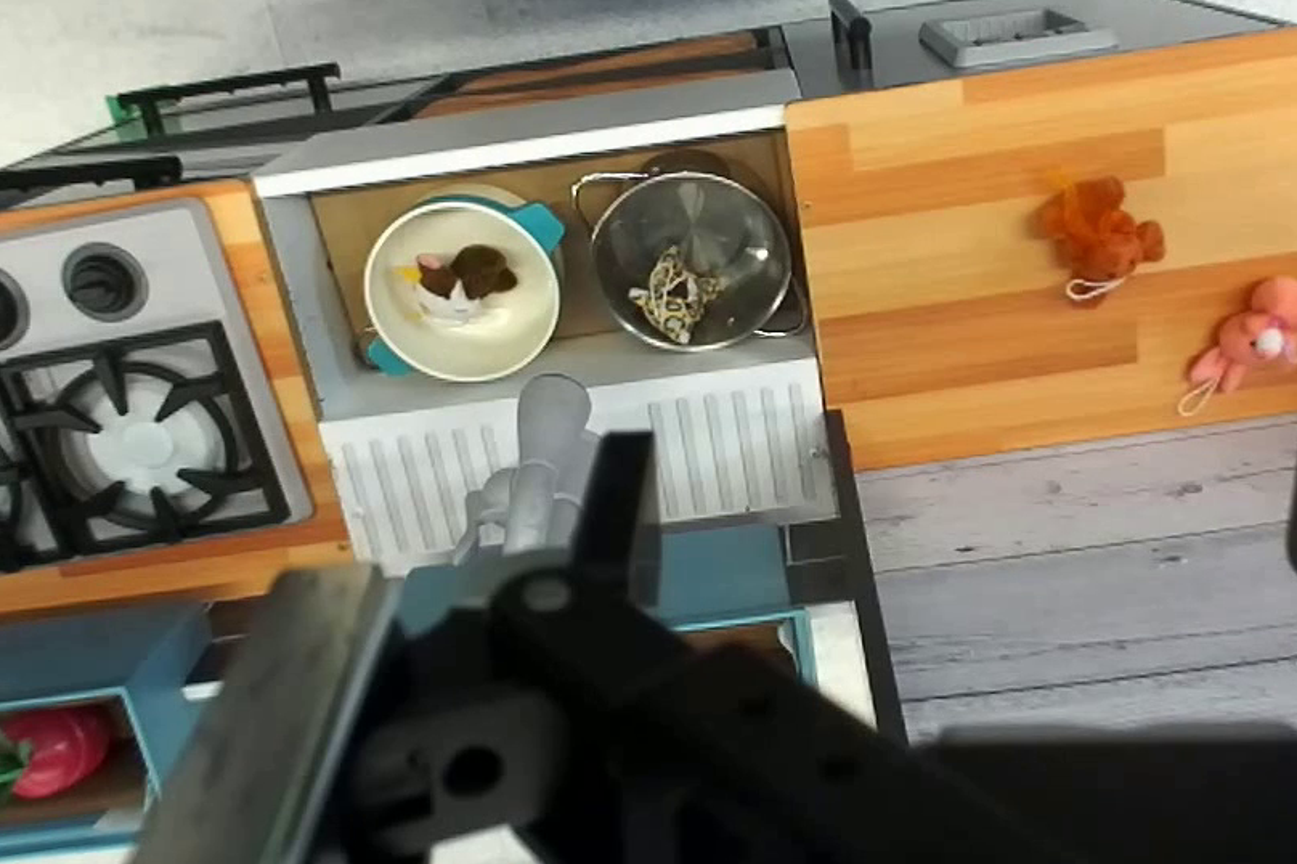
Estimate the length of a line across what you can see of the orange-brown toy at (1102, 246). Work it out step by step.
Real size ≈ 6.4 cm
Edge pixels: (1063, 189), (1126, 280)
Apparent size = √((1126 − 1063)² + (280 − 189)²) = 111 px
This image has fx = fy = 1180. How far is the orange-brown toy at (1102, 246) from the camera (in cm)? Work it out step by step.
Distance = focal length × real size / apparent size = 1180 × 6.4 / 111 = 68.0 cm
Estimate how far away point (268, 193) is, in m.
0.71
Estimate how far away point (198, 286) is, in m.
0.71
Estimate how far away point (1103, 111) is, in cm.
68.0
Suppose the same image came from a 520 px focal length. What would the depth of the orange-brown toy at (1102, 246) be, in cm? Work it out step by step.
Distance = focal length × real size / apparent size = 520 × 6.4 / 111 = 30.0 cm
